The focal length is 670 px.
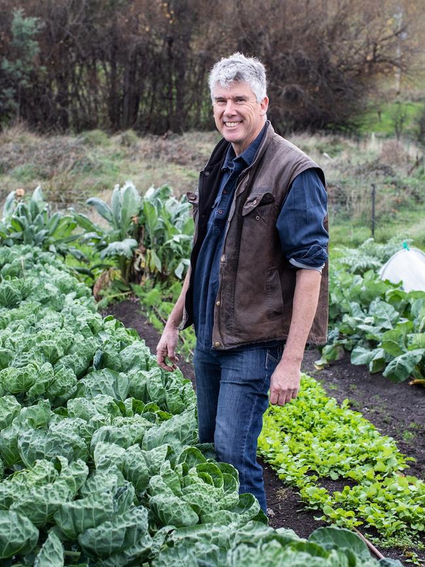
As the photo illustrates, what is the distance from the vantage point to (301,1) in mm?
24219

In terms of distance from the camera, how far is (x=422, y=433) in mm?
4891

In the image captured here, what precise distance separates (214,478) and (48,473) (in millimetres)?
633

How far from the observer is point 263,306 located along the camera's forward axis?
2838 millimetres

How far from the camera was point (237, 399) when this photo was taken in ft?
9.31

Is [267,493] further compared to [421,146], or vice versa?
[421,146]

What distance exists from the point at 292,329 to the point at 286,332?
131 mm

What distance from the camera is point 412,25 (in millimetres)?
24625

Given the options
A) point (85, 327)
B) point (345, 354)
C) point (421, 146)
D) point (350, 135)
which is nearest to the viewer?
point (85, 327)

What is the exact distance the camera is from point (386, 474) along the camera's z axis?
4145 millimetres

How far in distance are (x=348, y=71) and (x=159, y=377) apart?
76.8ft

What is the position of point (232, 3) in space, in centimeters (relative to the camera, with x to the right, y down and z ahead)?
(72, -1008, 2422)

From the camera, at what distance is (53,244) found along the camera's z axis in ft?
25.9

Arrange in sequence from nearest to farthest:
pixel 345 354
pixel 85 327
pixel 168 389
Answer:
1. pixel 168 389
2. pixel 85 327
3. pixel 345 354

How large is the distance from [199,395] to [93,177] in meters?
12.2

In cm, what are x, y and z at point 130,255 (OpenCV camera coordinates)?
(-91, -32, 746)

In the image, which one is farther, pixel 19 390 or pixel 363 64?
pixel 363 64

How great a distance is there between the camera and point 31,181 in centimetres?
1444

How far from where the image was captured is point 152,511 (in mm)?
2195

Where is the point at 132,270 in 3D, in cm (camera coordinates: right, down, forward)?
(-96, -15, 802)

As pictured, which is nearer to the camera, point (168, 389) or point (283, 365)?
point (283, 365)

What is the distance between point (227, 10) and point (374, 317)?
2072cm

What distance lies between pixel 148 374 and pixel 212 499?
1.19 m
